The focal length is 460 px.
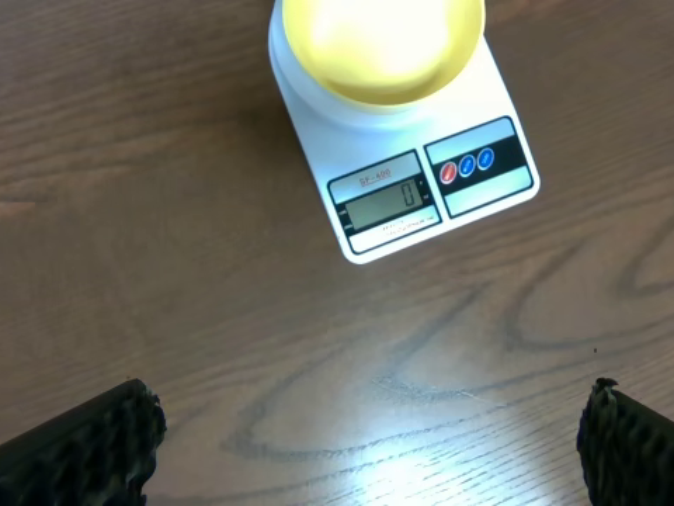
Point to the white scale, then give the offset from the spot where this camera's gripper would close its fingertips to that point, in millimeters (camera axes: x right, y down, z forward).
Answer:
(406, 197), offset (42, -73, 223)

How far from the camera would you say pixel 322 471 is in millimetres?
323

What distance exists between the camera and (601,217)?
0.33 meters

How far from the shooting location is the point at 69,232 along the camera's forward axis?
0.35m

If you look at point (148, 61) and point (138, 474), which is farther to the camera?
point (148, 61)

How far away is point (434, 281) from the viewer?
330mm

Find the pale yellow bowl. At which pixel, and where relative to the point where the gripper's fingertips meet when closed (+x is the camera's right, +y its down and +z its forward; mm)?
(379,51), offset (22, -169, 208)

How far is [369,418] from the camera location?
32.4 cm

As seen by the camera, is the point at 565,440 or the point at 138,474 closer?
the point at 138,474

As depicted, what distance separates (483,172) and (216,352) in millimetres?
229

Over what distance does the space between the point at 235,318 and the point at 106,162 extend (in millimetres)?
150

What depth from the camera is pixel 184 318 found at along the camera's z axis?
337 mm

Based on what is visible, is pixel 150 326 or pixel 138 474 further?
pixel 150 326

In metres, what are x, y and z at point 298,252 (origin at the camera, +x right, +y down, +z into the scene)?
(-0.027, 0.000, 0.337)

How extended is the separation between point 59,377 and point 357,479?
0.22 metres

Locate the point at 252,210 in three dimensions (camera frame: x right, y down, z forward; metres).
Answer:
(-0.061, -0.031, 0.341)

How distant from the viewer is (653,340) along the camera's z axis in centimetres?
31.8

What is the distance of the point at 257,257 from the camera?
338mm

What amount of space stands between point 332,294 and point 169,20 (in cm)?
24.2
